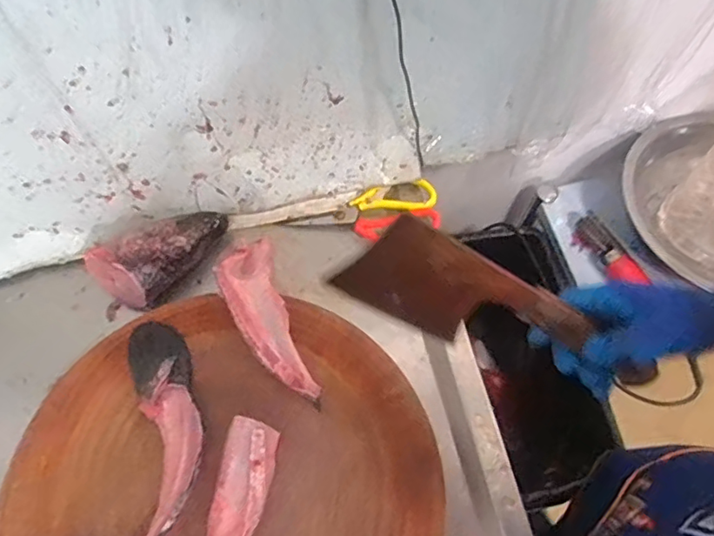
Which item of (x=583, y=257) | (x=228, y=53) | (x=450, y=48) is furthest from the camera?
(x=583, y=257)

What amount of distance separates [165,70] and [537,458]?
83.8 centimetres

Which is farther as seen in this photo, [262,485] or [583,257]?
[583,257]

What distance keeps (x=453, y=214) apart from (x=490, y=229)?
138mm

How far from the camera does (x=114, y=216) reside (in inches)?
28.12

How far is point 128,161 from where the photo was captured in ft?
2.198

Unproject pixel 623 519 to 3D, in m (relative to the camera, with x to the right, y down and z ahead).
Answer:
(0.254, 0.239, 0.535)

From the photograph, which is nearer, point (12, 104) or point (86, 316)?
point (12, 104)

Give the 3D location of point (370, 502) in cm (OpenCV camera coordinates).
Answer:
(1.3, 22.8, 55.0)

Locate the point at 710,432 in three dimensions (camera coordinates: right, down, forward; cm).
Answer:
(96.8, 44.8, 152.5)

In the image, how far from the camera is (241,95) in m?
0.645

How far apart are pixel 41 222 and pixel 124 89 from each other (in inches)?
8.59

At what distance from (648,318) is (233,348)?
15.89 inches

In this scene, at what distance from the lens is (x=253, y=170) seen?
2.358 feet

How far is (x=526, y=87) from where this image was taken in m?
0.744

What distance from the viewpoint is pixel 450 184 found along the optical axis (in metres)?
1.131

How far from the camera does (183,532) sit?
0.537 m

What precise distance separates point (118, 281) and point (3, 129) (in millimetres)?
196

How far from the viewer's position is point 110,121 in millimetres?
618

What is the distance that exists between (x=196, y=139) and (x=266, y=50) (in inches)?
5.56

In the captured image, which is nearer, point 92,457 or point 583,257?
point 92,457

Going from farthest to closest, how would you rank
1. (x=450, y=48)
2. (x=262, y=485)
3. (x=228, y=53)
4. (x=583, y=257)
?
1. (x=583, y=257)
2. (x=450, y=48)
3. (x=228, y=53)
4. (x=262, y=485)

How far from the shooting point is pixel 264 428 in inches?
22.22
